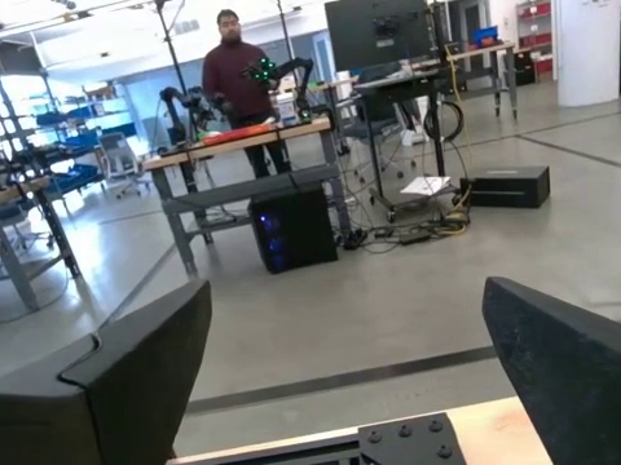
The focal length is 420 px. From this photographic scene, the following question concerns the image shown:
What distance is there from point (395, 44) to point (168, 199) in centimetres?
189.7

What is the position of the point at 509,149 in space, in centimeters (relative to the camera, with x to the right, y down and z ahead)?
(160.5, -67.4, 337.1)

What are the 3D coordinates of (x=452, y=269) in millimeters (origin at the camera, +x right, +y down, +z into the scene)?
(681, 177, 2018)

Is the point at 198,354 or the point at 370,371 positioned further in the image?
the point at 370,371

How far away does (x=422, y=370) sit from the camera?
1.446 meters

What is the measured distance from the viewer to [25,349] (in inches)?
90.86

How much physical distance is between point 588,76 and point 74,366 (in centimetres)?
507.6

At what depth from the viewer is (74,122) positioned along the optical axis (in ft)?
15.695

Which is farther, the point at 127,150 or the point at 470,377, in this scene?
the point at 127,150

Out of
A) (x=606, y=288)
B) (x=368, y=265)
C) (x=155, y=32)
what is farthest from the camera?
(x=155, y=32)

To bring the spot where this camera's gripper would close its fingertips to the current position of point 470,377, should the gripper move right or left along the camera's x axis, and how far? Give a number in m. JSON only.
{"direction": "right", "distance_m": 0.503}

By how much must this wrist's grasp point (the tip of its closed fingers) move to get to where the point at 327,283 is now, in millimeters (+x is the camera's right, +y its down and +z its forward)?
(79, 247, 2098)

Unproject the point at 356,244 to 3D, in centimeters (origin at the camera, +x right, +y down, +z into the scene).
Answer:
(27.2, 7.2, 250.0)

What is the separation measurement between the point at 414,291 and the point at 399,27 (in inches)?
79.08

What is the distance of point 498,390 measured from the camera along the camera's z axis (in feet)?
4.156

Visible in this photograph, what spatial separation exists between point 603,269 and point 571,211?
65.0 centimetres

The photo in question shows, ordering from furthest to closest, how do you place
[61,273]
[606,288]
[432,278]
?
[61,273] → [432,278] → [606,288]

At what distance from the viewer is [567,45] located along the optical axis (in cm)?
401.3

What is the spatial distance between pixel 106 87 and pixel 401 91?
12.447 ft

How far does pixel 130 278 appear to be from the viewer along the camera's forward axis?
2944 mm

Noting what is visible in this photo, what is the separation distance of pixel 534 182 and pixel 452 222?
504 millimetres

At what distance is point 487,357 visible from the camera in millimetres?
1417

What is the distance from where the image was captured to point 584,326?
76 millimetres

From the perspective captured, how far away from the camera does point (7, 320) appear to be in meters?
2.738

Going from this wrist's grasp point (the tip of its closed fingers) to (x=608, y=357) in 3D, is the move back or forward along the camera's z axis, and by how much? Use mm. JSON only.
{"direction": "back", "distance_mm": 41}

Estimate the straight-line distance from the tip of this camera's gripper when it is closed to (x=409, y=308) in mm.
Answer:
1780

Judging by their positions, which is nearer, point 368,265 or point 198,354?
point 198,354
